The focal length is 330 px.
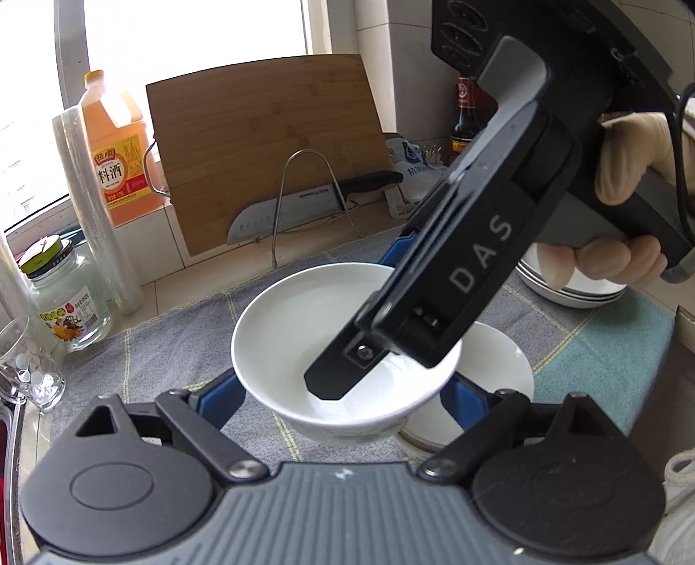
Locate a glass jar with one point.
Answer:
(68,302)

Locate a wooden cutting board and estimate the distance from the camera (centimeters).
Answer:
(259, 128), 42.0 centimeters

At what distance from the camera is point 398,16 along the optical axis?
463 mm

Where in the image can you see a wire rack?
(277,210)

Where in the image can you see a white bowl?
(285, 324)

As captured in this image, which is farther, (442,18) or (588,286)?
(588,286)

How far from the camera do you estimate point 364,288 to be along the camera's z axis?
0.20 metres

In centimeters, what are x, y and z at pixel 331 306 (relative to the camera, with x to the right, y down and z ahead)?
(-1.0, 1.4, 19.9)

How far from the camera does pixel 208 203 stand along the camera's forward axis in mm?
403

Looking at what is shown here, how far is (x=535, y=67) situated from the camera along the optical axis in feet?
0.25

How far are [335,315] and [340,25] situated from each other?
61.9 centimetres

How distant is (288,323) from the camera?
186 mm

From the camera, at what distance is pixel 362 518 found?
0.04 meters

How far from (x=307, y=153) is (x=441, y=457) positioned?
1.535 ft

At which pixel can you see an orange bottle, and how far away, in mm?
(117, 151), 360 mm

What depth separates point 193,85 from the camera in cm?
35.8

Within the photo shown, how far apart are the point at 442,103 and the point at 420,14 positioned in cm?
20.3

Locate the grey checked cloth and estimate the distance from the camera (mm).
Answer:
[170,346], 341 mm

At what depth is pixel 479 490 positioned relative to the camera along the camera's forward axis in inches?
1.88

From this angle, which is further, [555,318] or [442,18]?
[555,318]

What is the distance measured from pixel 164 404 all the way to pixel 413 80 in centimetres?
66.0

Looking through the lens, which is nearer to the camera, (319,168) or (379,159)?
(319,168)

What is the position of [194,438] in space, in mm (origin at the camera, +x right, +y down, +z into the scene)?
(-37, 38, 68)
